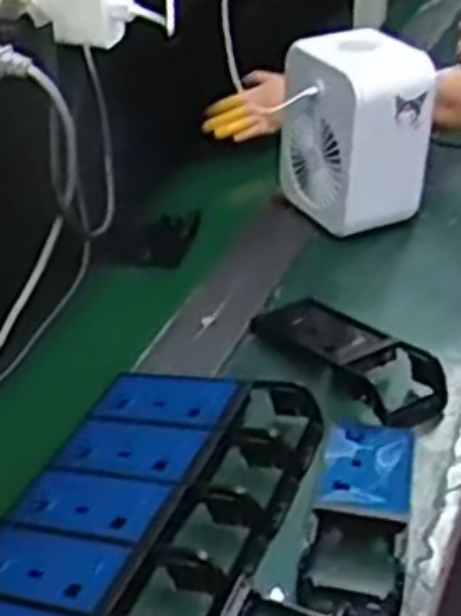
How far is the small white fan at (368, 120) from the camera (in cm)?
126.5
